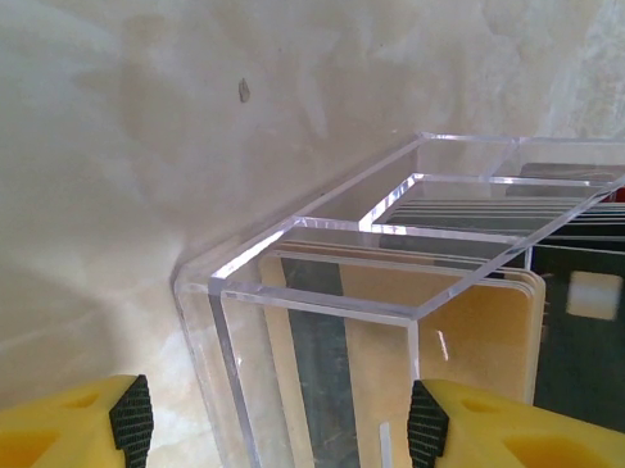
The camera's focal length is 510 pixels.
**As seen in the photo, which lies farther from the camera: pixel column 49, row 96 or pixel column 127, row 358? Answer in a sentence.**
Between pixel column 49, row 96 and pixel column 127, row 358, the object deeper in the scene is pixel column 127, row 358.

**Depth to pixel column 386, row 335, please. Answer in a sentence.**
Looking through the camera, pixel column 386, row 335 is about 4.1 in away.

**What's the camera depth reading for pixel column 268, row 455? Answer in a sentence.**
The distance between the camera and pixel column 268, row 455 comes out to 5.5 in.

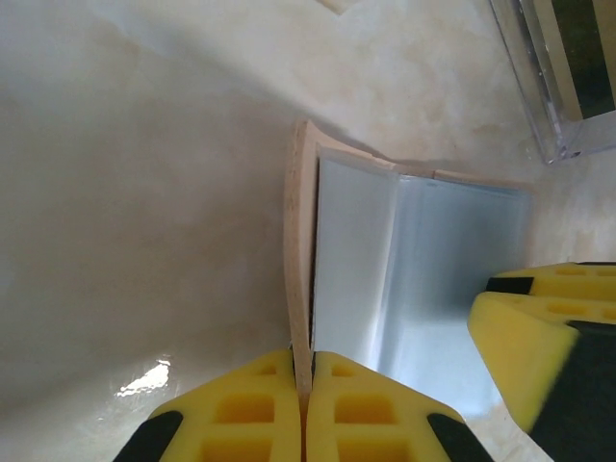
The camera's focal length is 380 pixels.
**As seen in the photo, which lies farther from the camera: pixel column 157, row 38 or pixel column 462, row 384? Answer in a sentence.**
Between pixel column 157, row 38 and pixel column 462, row 384, the object deeper in the scene is pixel column 462, row 384.

**Depth to pixel column 96, row 389, please. Answer in a sentence.**
Looking through the camera, pixel column 96, row 389 is about 3.8 in away.

**What's the camera depth reading for pixel column 164, row 401? Answer in a sentence.**
The distance between the camera and pixel column 164, row 401 comes out to 4.2 in.

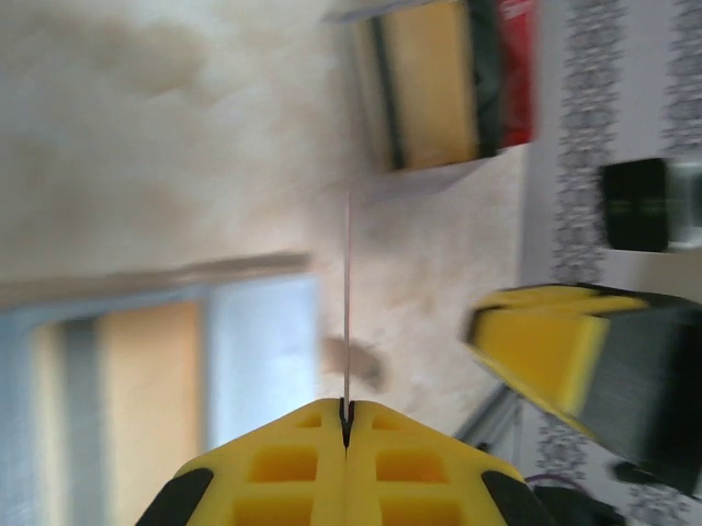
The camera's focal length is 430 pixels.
**As seen in the photo, which lies farther from the camera: pixel column 545, row 218 or pixel column 71, row 41? Answer in a sentence.**
Between pixel column 545, row 218 and pixel column 71, row 41, the object deeper in the scene is pixel column 545, row 218.

**Depth to pixel column 231, row 75, please. Answer in a sentence.**
Looking through the camera, pixel column 231, row 75 is about 7.1 in away.

**What's the camera depth reading for pixel column 137, row 246? Answer in a sentence.**
The distance between the camera and pixel column 137, row 246 comes out to 5.9 in.

